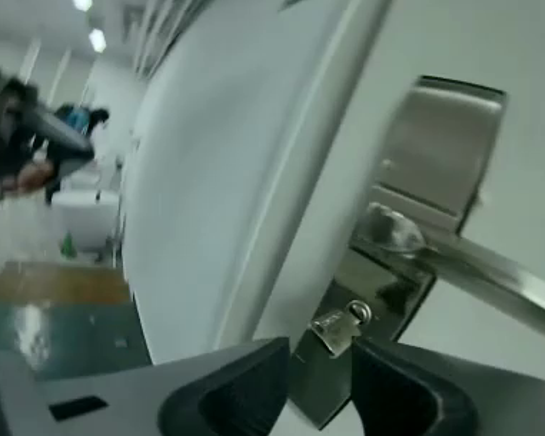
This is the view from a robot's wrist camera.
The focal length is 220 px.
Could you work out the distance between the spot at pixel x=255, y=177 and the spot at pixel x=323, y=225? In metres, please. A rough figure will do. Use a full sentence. A straight line from the spot at pixel x=255, y=177 to the spot at pixel x=323, y=225 would be 0.22 metres long.
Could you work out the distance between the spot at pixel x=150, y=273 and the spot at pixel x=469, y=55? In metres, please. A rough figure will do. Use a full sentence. A straight line from the spot at pixel x=150, y=273 to the spot at pixel x=469, y=55 would be 1.10 metres long.
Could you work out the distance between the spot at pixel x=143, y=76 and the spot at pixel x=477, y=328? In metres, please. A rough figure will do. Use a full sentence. A straight line from the spot at pixel x=143, y=76 to the spot at pixel x=477, y=328 would be 5.19 metres long.
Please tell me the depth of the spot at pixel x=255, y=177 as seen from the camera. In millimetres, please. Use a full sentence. In this image, the depth of the spot at pixel x=255, y=177 is roughly 400 millimetres.
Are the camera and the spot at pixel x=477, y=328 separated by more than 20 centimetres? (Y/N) N
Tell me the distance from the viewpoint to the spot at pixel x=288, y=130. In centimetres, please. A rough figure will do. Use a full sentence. From the viewpoint of this photo, the spot at pixel x=288, y=130 is 32 centimetres away.
